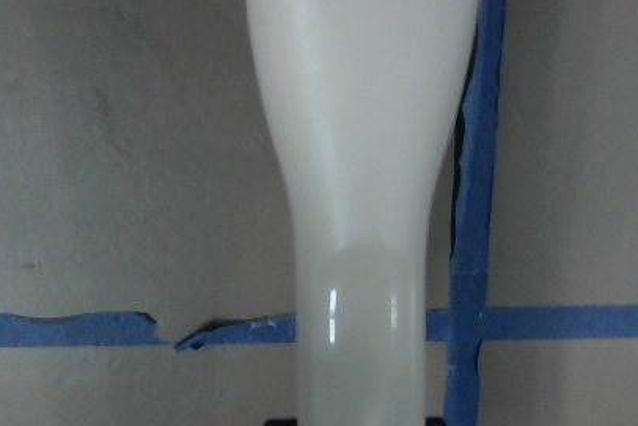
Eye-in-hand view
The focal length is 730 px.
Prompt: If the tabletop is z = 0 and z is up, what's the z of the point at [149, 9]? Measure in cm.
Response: 0.0 centimeters

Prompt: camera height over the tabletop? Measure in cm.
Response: 17.7 centimeters

